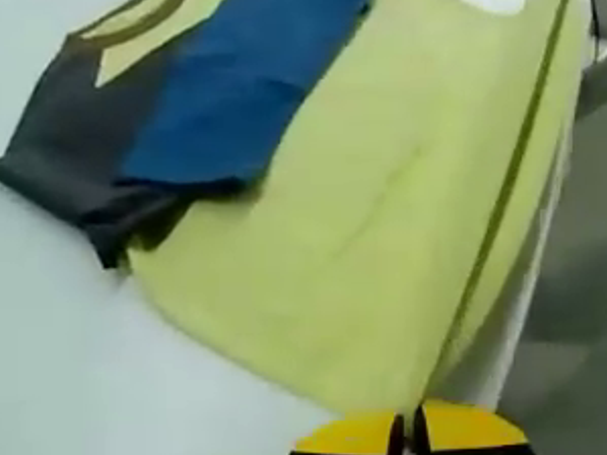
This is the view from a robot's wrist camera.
Out of the point at column 348, row 82 and the point at column 193, row 277, the one further from the camera is the point at column 348, row 82.
A string stretched from the point at column 201, row 161 to the garment at column 370, row 228 would measure 10.5 centimeters.
The front-to-back separation from the point at column 275, row 425 back to the point at column 185, row 33 is 11.8 centimeters.
The depth of the garment at column 370, row 228 is 23.5 centimeters.
The point at column 63, row 147 is at a depth of 24.1 centimeters.
Along the camera's viewing axis, the point at column 201, row 161 is 24.7 centimeters out.
The point at column 405, row 61 sits 30.0 centimeters from the camera.
The direct distance between the point at column 348, row 82 and the point at column 405, row 61 works out to 5.1 centimeters.
